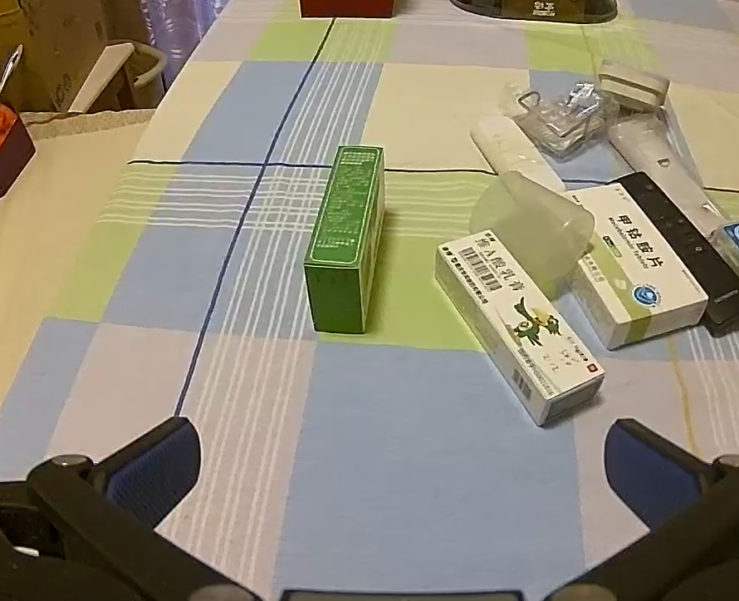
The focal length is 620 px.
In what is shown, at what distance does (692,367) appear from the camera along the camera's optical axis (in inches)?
13.24

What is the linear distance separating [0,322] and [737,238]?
83.4 centimetres

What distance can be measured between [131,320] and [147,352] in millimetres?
31

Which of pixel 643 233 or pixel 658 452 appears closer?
pixel 658 452

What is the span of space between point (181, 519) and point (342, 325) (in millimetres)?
143

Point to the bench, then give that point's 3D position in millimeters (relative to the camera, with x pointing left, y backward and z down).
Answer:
(418,407), at (-26, -331, 58)

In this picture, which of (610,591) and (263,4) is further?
(263,4)

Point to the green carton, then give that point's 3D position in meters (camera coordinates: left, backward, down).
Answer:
(345, 238), at (0.013, -0.339, -0.034)

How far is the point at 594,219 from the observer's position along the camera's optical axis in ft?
1.174

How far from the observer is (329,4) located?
2.099 ft

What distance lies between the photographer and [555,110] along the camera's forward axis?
0.480 m

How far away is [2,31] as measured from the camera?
37.48 inches

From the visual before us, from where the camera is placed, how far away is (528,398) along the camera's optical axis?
1.043ft

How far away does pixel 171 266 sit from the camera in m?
0.409

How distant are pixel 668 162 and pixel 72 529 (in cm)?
48.4

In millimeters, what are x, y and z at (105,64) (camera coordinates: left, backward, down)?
(636, -1308, -553)

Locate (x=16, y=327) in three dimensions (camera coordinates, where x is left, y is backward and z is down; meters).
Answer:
(0.468, -0.726, 0.039)

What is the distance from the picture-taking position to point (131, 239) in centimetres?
42.9

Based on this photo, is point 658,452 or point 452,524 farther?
point 452,524
